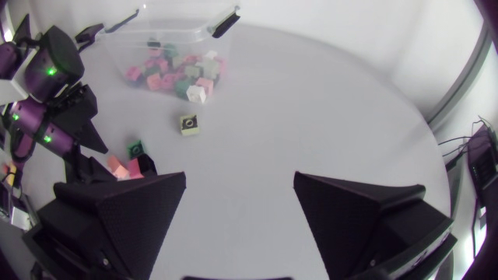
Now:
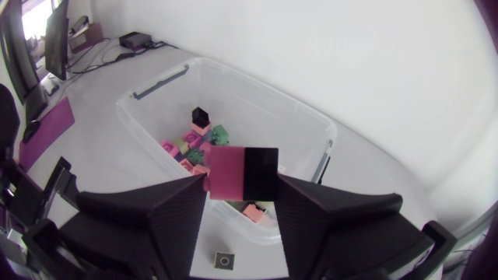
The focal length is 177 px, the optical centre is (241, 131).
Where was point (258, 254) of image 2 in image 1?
[219, 116]
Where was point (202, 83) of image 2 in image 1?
[150, 19]
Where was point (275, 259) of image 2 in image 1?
[235, 117]
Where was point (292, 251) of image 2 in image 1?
on the gripper
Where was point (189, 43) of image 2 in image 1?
hidden
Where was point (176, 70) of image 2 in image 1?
[130, 14]
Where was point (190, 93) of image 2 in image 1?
[142, 29]
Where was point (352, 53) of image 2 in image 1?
out of view
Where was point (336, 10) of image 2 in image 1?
out of view
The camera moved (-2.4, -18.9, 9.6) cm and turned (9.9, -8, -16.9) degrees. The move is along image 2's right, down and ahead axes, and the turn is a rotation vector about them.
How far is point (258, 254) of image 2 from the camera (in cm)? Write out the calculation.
Match in image 1: (219, 116)
Lens distortion: too large to triangulate
Depth ≈ 25.2 cm
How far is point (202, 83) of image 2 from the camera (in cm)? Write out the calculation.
Match in image 1: (150, 19)
Lens distortion: too large to triangulate
Depth ≈ 34.0 cm
